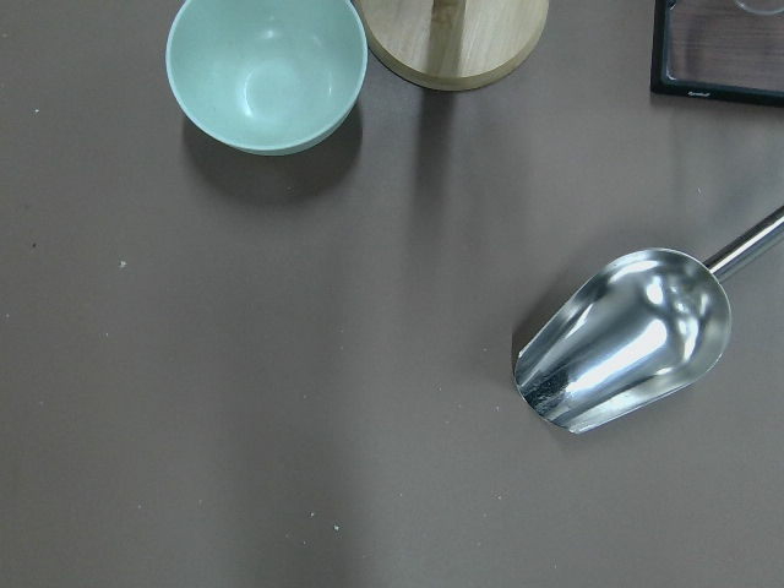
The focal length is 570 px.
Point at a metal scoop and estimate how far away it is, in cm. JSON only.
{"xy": [643, 330], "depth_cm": 39.5}
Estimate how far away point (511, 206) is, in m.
0.43
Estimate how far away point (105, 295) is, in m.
0.42
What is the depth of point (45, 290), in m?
0.42
